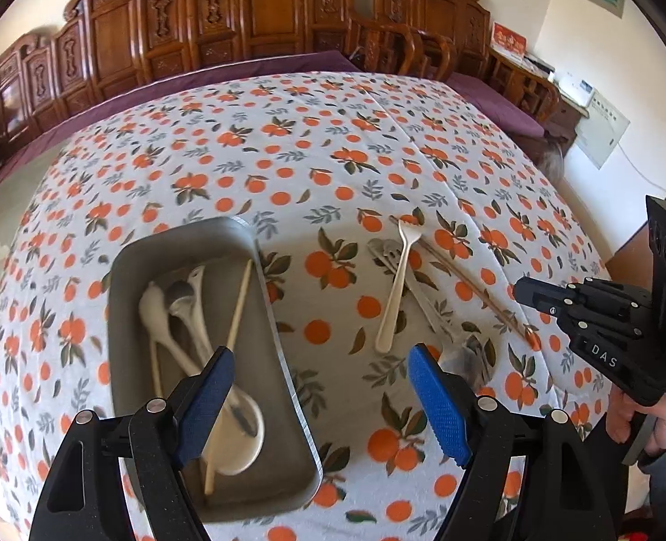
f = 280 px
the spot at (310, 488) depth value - 12.8 cm
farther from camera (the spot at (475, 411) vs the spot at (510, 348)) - the spot at (510, 348)
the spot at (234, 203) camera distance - 28.0 cm
